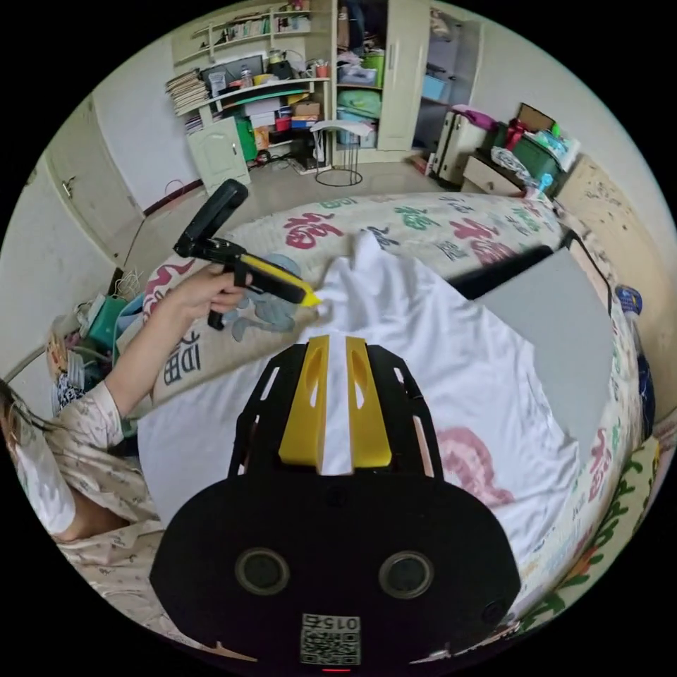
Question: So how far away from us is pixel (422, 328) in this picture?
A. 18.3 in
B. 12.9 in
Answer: B. 12.9 in

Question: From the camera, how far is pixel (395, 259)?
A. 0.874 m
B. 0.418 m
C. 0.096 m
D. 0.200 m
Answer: B. 0.418 m

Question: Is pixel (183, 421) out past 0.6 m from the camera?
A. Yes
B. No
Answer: B. No

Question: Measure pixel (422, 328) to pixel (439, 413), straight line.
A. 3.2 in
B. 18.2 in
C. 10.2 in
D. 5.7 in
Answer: D. 5.7 in

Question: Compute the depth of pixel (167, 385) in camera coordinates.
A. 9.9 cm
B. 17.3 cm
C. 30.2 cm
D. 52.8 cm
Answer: C. 30.2 cm

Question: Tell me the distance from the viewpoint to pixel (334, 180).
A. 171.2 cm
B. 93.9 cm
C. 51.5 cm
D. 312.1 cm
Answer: A. 171.2 cm

